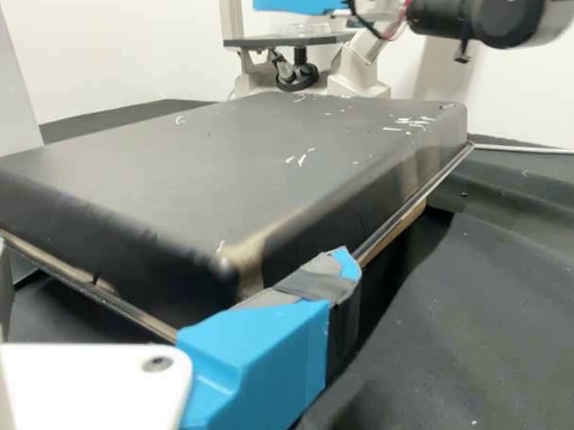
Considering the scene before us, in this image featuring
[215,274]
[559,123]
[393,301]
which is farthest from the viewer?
[559,123]

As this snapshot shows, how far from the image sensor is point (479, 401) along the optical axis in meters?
0.242

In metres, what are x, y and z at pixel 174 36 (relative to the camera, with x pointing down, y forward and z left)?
(-0.445, 1.057, 0.280)

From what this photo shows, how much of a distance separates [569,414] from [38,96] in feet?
3.820

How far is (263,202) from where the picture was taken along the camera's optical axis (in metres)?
0.223

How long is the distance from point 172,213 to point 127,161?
104 mm

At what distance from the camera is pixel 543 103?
0.657 metres

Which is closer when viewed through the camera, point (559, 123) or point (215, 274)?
point (215, 274)

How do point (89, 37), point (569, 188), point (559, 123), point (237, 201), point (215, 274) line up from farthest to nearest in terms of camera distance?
point (89, 37)
point (559, 123)
point (569, 188)
point (237, 201)
point (215, 274)

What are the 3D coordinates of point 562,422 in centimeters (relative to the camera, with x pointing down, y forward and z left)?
(11.0, 22.7, -14.6)

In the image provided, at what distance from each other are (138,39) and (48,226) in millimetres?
986

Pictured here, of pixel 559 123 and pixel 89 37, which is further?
pixel 89 37

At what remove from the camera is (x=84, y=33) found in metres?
1.038

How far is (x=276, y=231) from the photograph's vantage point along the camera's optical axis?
0.197 m

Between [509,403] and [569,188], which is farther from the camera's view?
[569,188]

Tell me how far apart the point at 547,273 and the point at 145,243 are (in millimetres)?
313

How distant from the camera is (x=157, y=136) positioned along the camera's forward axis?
1.165 ft

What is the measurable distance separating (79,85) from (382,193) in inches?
40.48

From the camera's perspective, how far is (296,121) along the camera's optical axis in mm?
386

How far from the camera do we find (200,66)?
1062mm

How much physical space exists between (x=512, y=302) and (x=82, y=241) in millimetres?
296

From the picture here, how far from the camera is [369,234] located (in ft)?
0.902

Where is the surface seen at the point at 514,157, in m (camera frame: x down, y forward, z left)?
(-0.079, 0.587, -0.312)
